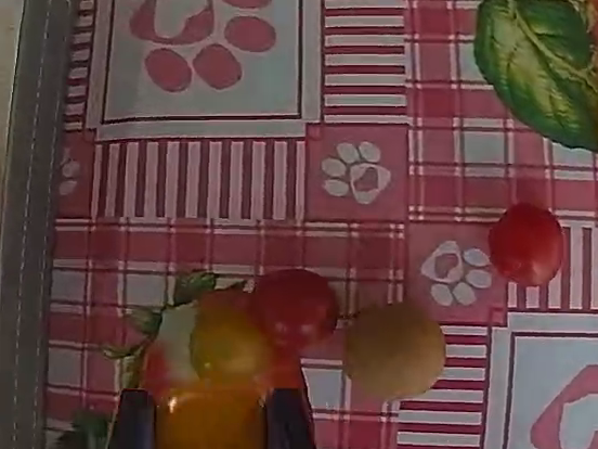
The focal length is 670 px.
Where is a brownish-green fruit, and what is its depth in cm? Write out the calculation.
Position in the image: (393, 350)
Opposite edges: (343, 357), (445, 346)
Size in pixels = √((445 − 343)² + (357 − 346)²) = 103 px
True size ≈ 2.7 cm
Depth = focal length × true size ÷ size in pixels = 670 × 2.7 ÷ 103 = 17.6 cm
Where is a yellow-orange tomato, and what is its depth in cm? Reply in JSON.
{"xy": [209, 434], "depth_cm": 11.5}
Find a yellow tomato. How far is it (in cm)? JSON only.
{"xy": [229, 342], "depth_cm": 17.8}
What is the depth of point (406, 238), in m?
0.182
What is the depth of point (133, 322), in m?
0.201
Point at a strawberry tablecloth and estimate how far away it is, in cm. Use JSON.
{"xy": [202, 47], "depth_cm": 20.3}
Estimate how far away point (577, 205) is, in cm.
16.9
